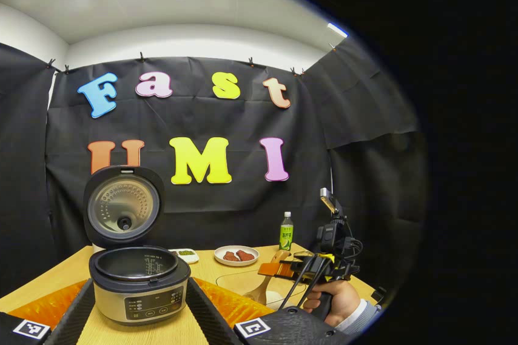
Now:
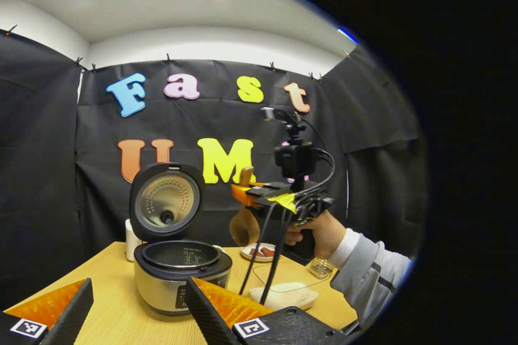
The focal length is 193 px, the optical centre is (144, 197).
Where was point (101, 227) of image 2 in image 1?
[74, 230]
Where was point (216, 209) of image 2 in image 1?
[190, 210]
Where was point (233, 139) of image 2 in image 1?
[207, 138]
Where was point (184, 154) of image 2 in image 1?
[155, 154]
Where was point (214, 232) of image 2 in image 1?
[188, 234]
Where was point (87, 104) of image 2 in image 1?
[58, 106]
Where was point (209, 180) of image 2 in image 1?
[181, 181]
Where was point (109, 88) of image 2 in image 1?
[80, 89]
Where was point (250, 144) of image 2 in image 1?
[225, 142]
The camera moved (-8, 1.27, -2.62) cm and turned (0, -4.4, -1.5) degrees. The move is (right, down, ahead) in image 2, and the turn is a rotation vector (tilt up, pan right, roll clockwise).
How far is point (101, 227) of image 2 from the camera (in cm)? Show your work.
Same point in image 1: (74, 230)
Lens distortion: too large to triangulate
Depth by eye ≈ 110.5 cm
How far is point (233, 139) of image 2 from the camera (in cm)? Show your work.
Same point in image 1: (207, 138)
Lens distortion: too large to triangulate
Depth by eye ≈ 98.0 cm
